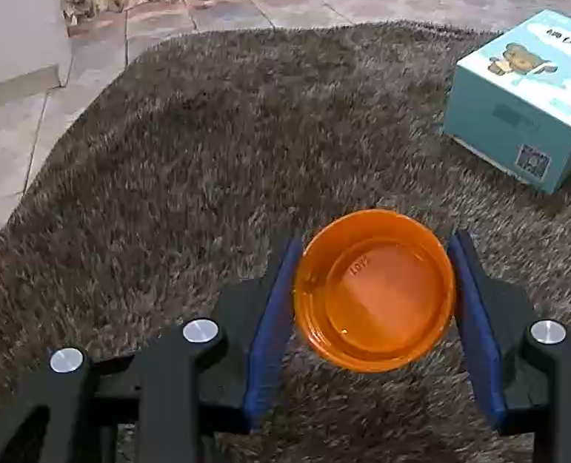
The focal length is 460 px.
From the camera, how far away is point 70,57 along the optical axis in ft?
5.053

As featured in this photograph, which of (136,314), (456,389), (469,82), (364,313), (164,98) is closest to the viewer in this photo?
(364,313)

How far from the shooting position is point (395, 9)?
1.796 meters

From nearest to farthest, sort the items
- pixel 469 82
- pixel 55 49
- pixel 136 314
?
1. pixel 136 314
2. pixel 469 82
3. pixel 55 49

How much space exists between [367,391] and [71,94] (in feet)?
5.061

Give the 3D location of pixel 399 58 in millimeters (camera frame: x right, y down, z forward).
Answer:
(76, -117, 287)

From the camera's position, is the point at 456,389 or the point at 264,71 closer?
the point at 456,389

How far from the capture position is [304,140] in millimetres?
233

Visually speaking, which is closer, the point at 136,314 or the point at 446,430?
the point at 446,430

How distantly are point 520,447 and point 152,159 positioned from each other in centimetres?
20.6

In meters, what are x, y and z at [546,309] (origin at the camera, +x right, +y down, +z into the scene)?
(0.097, 0.034, 0.155)

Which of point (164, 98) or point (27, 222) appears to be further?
point (164, 98)

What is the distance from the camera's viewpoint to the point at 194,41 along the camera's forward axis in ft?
1.071

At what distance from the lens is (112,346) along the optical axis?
158 mm

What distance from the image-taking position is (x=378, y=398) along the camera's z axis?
0.141 m

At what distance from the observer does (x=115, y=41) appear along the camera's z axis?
5.505ft

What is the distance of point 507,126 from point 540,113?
2.0 centimetres

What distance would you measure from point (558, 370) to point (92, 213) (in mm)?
198

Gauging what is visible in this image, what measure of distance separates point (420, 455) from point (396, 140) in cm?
15.7

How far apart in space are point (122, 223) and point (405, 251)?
0.138 meters

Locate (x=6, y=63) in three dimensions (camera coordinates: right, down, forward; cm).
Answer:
(-105.3, -52.7, 136.9)

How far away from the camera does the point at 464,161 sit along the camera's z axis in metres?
0.215

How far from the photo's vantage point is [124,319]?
0.167 metres
